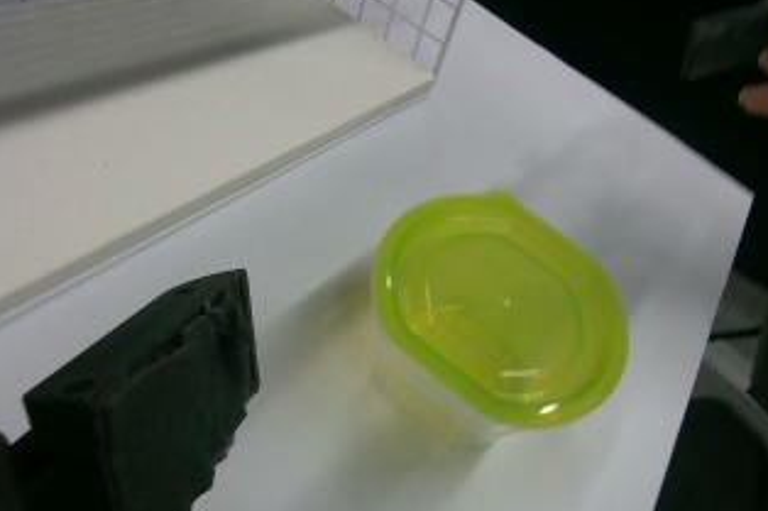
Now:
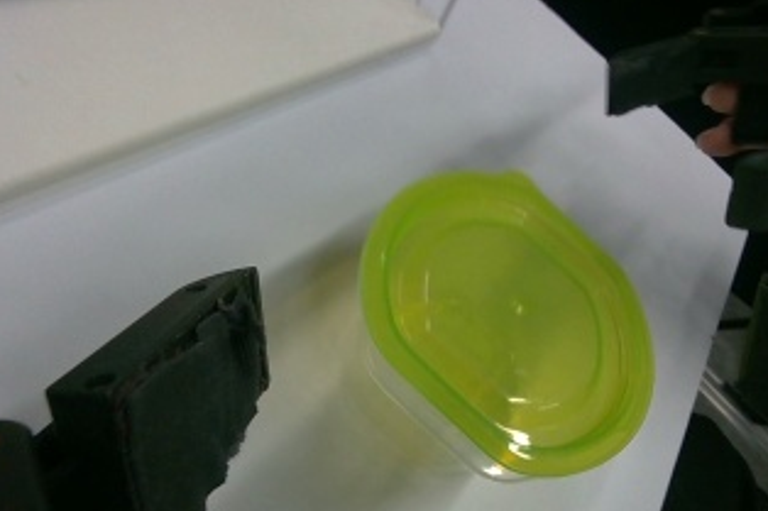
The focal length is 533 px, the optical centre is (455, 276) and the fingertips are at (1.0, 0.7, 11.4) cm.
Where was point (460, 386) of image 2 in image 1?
[464, 367]
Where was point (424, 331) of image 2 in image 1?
[429, 324]
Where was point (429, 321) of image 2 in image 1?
[432, 317]
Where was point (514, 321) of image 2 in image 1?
[504, 311]
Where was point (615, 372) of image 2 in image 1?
[595, 341]
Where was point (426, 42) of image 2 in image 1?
[424, 91]
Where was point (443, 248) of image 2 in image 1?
[440, 259]
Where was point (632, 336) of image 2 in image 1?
[607, 311]
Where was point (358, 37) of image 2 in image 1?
[363, 95]
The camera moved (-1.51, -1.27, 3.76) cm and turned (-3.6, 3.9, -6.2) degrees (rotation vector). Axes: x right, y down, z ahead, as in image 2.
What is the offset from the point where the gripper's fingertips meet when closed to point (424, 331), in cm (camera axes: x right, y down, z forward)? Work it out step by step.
Match in image 1: (429, 324)
Lens distortion: small
Without the rotation = (429, 324) rotated by (3.6, -3.9, 6.2) degrees = (389, 286)
Shift in y = 286 - 331 = -45 px
Pixels from centre = 286 - 276 = 10 px
Depth = (focal length × move down - pixels from centre × move ahead) / shift = (533 × (-1.27) - 10 × 3.76) / (-45) = (-676.91 - 37.6) / (-45) = -714.51 / (-45) = 15.9 cm
Right of the camera = (x - centre x) × depth / focal length = (424 - 455) × 15.9 / 533 = -0.9 cm
Down from the camera = (y - centre y) × depth / focal length = (331 - 276) × 15.9 / 533 = 1.6 cm
From the fingertips = (right, down, depth) - fingertips = (-0.9, 1.6, 15.9) - (1.0, 0.7, 11.4) = (-1.9, 0.9, 4.5) cm
Between the fingers? no
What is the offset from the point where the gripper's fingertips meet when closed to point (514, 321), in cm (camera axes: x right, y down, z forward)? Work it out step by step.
Match in image 1: (504, 311)
Lens distortion: small
Without the rotation = (504, 311) rotated by (3.6, -3.9, 6.2) degrees = (465, 281)
Shift in x = 465 - 514 = -49 px
Pixels from centre = 465 - 455 = 10 px
Depth = (focal length × move right - pixels from centre × move ahead) / shift = (533 × (-1.51) - 10 × 3.76) / (-49) = (-804.83 - 37.6) / (-49) = -842.43 / (-49) = 17.2 cm
Right of the camera = (x - centre x) × depth / focal length = (514 - 455) × 17.2 / 533 = 1.9 cm
Down from the camera = (y - centre y) × depth / focal length = (321 - 276) × 17.2 / 533 = 1.5 cm
From the fingertips = (right, down, depth) - fingertips = (1.9, 1.5, 17.2) - (1.0, 0.7, 11.4) = (0.9, 0.8, 5.8) cm
Between the fingers? no
